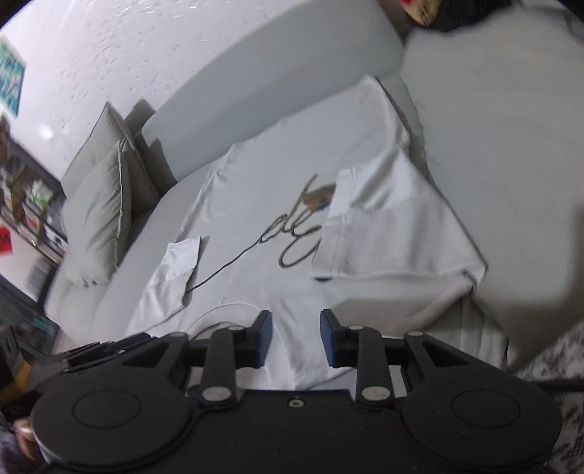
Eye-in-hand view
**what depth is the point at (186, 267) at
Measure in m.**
0.369

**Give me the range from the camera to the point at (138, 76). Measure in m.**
0.664

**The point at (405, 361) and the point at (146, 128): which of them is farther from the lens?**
point at (146, 128)

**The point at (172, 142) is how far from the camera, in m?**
0.731

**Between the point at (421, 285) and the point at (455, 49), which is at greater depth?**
point at (455, 49)

